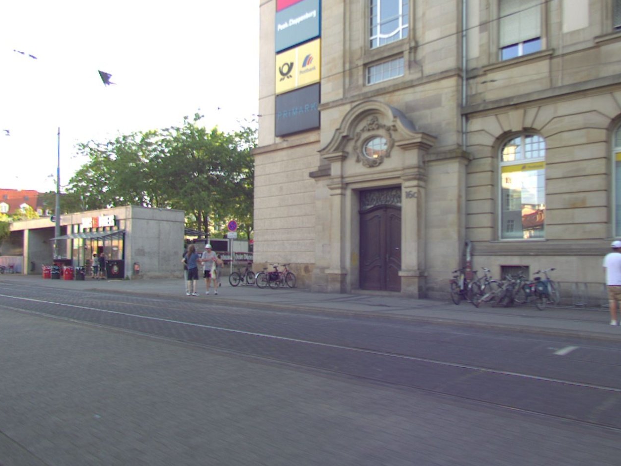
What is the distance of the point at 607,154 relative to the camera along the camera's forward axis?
1426 centimetres

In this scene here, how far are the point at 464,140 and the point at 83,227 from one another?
1151 inches

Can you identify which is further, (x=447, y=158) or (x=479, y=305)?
(x=447, y=158)

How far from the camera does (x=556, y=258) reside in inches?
579

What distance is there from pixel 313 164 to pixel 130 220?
49.4 feet

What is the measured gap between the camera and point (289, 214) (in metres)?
23.8

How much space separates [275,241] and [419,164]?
9.54 m

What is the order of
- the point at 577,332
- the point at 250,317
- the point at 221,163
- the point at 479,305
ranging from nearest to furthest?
the point at 577,332
the point at 250,317
the point at 479,305
the point at 221,163

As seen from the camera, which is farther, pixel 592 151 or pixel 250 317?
pixel 592 151

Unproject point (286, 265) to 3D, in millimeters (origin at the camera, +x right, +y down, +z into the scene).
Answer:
(-1156, 1520, 23869)

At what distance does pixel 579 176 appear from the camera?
14660 millimetres

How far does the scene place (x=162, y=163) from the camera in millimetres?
40606

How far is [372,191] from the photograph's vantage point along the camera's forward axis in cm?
1933

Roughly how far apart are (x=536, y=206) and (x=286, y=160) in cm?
1212

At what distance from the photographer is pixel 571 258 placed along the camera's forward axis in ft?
47.4

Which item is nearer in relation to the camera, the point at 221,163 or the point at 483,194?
the point at 483,194

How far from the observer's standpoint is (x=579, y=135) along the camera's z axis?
14731 millimetres

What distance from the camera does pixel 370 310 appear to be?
12889 millimetres

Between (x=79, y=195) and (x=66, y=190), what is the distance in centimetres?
116

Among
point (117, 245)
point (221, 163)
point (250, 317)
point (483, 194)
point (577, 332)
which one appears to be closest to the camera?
point (577, 332)

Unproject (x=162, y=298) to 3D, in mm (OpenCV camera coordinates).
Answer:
(-5340, 2309, 17786)

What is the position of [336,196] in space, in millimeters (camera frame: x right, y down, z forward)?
(1008, -1388, 19377)

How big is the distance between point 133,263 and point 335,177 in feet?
59.2
